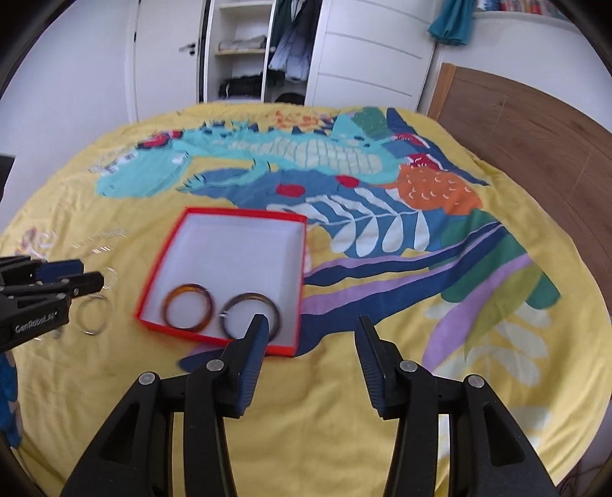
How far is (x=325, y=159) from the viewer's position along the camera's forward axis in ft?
1.941

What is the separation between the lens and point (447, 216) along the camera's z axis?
41.6cm

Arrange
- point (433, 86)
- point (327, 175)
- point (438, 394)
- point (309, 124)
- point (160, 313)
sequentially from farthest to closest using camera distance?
point (433, 86)
point (309, 124)
point (327, 175)
point (160, 313)
point (438, 394)

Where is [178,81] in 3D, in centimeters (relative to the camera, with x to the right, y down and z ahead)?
(-113.2, -152.1, 132.0)

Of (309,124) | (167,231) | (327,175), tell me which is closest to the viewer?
(167,231)

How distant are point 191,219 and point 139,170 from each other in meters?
0.359

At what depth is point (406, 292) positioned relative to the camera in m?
0.325

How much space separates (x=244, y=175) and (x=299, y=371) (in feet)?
1.404

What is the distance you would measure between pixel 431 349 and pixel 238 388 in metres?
0.283

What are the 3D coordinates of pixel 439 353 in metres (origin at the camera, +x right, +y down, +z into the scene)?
(0.171, 0.124, 0.265)

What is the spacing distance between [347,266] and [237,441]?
0.908 ft

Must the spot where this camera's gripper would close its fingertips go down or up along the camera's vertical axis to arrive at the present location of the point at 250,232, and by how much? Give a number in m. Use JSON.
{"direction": "up", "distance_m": 0.083}

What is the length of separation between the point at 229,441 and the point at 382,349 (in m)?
0.215

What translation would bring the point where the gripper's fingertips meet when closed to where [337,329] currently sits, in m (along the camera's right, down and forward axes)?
(0.031, 0.048, 0.152)

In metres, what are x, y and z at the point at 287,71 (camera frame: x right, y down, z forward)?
(-0.152, -1.177, 1.111)

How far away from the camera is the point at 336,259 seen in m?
0.355

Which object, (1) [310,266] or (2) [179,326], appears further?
(1) [310,266]

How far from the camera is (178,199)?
41.8 cm

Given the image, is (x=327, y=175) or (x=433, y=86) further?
(x=433, y=86)

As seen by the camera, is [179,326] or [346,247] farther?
[346,247]

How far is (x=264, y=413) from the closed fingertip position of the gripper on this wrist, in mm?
157

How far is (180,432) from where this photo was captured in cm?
17.2

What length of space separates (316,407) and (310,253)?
21.9 centimetres

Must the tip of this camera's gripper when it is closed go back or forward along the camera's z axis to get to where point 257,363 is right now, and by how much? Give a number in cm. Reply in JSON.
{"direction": "back", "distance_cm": 4.2}

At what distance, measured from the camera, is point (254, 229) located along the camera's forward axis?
37.6cm

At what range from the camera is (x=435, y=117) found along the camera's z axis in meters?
1.018

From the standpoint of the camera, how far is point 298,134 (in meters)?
0.710
